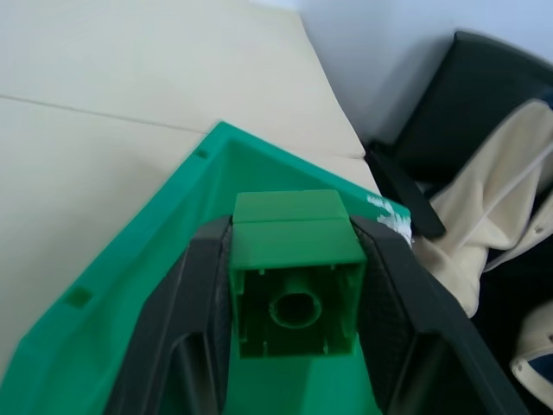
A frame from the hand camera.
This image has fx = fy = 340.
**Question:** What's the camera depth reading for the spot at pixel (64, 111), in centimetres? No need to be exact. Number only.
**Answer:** 30

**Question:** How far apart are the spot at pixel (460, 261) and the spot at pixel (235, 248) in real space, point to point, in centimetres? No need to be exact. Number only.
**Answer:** 61

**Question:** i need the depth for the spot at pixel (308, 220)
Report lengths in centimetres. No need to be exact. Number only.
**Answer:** 9

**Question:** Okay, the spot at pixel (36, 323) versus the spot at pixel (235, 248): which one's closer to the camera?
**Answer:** spot at pixel (235, 248)

